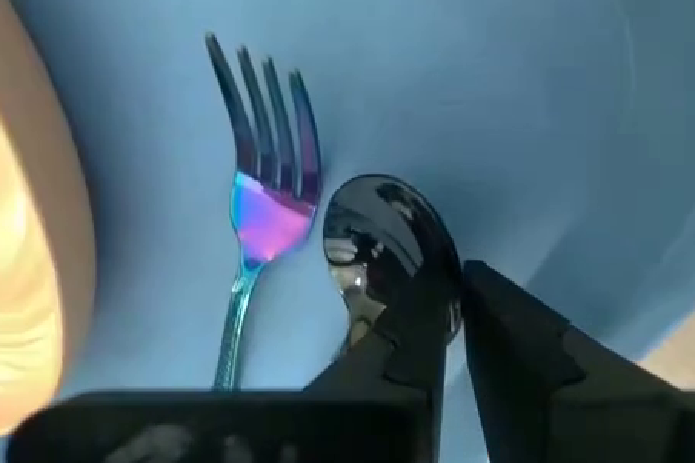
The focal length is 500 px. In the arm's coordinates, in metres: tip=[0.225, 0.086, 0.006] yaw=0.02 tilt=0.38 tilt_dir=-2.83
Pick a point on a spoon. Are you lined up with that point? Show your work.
Spoon: pixel (383, 248)
Where the gripper would land: (474, 254)
Error right in the picture: about -0.020 m
Error up in the picture: about 0.001 m
Picture right, in the arm's axes = (cos(yaw), sin(yaw)) = (cos(0.02), sin(0.02)) = (1.000, 0.020)
Picture up, in the arm's axes = (-sin(yaw), cos(yaw)) = (-0.020, 1.000)
Move = error right * picture right + error up * picture up = -0.020 * (1.000, 0.020) + 0.001 * (-0.020, 1.000) = (-0.020, 0.001) m
New position = tip + move = (0.225, 0.086) + (-0.020, 0.001) = (0.205, 0.087) m
Length of the move = sqrt((-0.020)^2 + 0.001^2) = 0.02002 m
Lined up (within 0.02 m)? 0.02002 >= 0.02, so no
